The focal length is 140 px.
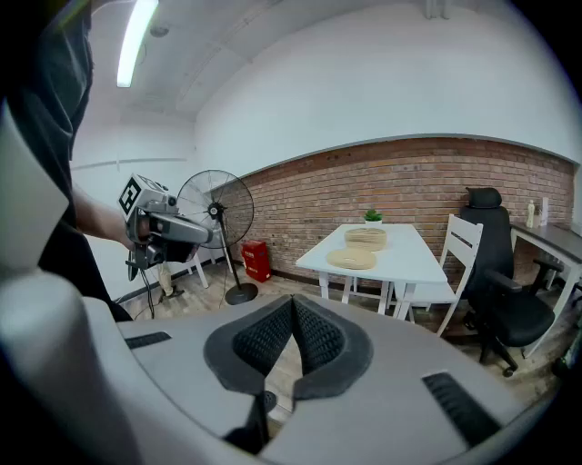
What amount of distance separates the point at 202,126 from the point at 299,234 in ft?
9.44

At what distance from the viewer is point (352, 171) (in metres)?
1.12

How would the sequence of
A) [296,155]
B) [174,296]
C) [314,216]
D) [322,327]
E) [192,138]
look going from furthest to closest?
1. [192,138]
2. [174,296]
3. [314,216]
4. [296,155]
5. [322,327]

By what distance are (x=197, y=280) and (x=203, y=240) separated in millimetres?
2627

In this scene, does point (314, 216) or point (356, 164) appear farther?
point (314, 216)

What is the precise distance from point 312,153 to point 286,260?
1.32 metres

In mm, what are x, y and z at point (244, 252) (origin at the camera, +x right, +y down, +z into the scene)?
(-723, 367, 2013)

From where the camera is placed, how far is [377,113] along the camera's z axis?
760mm

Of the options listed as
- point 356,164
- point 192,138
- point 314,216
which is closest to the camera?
point 356,164

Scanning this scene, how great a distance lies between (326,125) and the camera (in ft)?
3.30

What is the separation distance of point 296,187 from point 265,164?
458mm

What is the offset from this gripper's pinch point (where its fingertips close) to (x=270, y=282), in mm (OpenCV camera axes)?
(-292, 713, 1752)

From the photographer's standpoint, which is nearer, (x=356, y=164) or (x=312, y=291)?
(x=356, y=164)

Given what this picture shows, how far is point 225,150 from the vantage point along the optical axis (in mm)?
1824

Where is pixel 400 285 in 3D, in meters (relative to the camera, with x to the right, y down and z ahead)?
(0.650, 0.340, 0.662)

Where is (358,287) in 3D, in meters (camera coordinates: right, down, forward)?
(0.730, 0.640, 1.347)

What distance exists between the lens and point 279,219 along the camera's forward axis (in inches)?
67.72

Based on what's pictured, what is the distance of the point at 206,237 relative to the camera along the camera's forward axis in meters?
0.19

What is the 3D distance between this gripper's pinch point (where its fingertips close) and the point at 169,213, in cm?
24.9

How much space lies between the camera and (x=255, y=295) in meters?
1.56

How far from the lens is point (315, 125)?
1058 mm

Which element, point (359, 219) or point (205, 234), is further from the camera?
point (359, 219)

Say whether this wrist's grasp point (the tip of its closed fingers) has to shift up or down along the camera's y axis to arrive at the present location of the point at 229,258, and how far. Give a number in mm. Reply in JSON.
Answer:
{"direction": "down", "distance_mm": 306}

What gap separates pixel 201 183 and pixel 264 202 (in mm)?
820

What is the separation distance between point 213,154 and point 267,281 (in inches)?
90.23

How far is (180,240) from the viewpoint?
17.7 centimetres

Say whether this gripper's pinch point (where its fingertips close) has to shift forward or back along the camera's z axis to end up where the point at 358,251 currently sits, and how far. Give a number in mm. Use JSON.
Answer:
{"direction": "forward", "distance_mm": 516}
